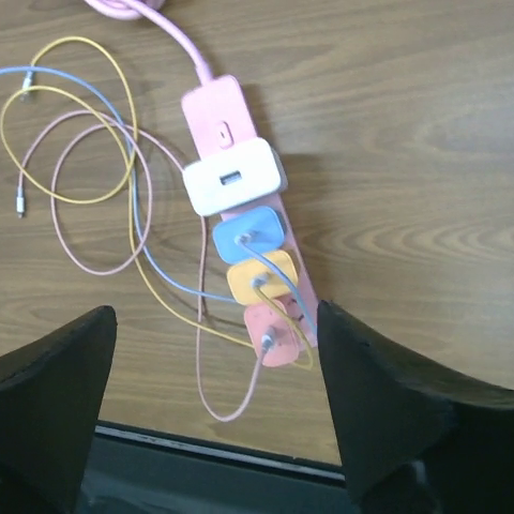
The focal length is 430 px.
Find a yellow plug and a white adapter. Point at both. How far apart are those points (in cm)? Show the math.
Yellow plug: at (241, 275), depth ≈ 26.3 cm
White adapter: at (245, 171), depth ≈ 24.1 cm
Difference in the image plane ≈ 6.0 cm
Depth difference = 26.3 - 24.1 = 2.2 cm
Distance = sqrt(difference in the image plane^2 + depth difference^2) = sqrt(6.0^2 + 2.2^2) = 6.4 cm
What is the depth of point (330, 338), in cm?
12.9
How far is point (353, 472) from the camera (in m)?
0.106
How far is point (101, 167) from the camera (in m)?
0.372
